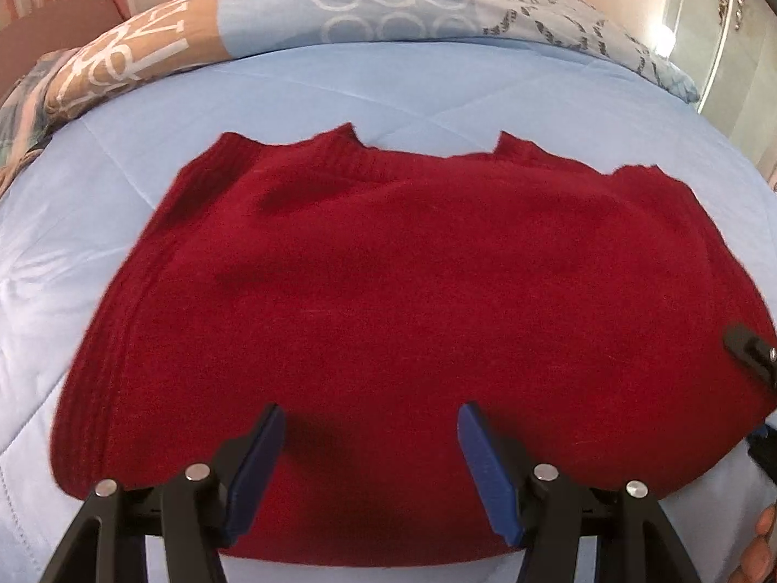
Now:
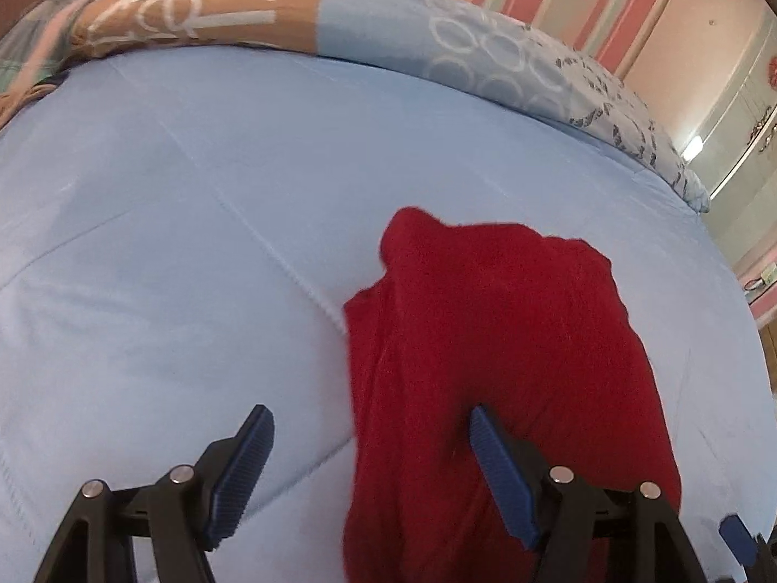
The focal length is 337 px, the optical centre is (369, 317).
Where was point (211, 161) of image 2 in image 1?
[126, 159]
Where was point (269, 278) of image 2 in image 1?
[134, 212]
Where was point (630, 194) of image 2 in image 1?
[570, 78]
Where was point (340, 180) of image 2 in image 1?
[204, 137]
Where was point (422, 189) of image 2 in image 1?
[271, 119]
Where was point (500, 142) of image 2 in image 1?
[384, 65]
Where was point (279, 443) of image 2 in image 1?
hidden
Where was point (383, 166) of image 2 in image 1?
[244, 116]
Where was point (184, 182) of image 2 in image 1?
[107, 178]
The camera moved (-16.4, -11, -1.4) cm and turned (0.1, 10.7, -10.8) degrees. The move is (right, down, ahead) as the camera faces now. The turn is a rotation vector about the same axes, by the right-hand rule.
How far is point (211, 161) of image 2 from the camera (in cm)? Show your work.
In image 1: (126, 159)
Lens distortion: too large to triangulate
Depth ~ 25.3 cm
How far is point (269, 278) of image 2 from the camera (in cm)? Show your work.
In image 1: (134, 212)
Lens distortion: too large to triangulate
Depth ~ 20.8 cm
